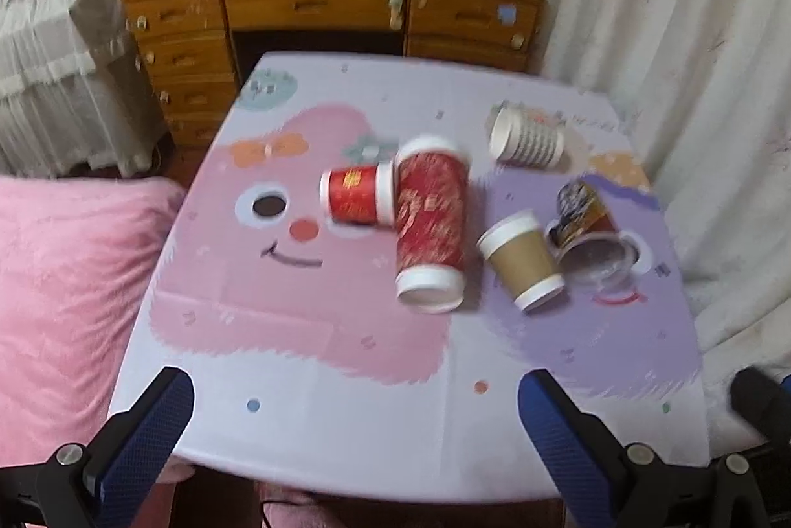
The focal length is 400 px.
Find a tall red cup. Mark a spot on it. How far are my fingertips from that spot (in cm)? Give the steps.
Where the fingertips would meet: at (357, 353), depth ~ 13.1 cm
Tall red cup: at (431, 163), depth ~ 39.7 cm
Forward = object depth - fingertip depth = 39.7 - 13.1 = 26.6 cm
Right of the fingertips ~ 7.6 cm
Down from the fingertips ~ -12.3 cm
Distance = sqrt(forward**2 + right**2 + down**2) = sqrt(26.6**2 + 7.6**2 + (-12.3)**2) = 30.3 cm
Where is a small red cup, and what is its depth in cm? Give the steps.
Position in the image: (355, 195)
Edge pixels: (320, 196), (394, 194)
Size in the image = sqrt((394 - 320)**2 + (196 - 194)**2) = 74 px
Real size ~ 7.9 cm
Distance from the camera = focal length * real size / size in the image = 400 * 7.9 / 74 = 42.7 cm
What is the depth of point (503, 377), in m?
0.35
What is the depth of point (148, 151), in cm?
131.2
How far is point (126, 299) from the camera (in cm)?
56.3
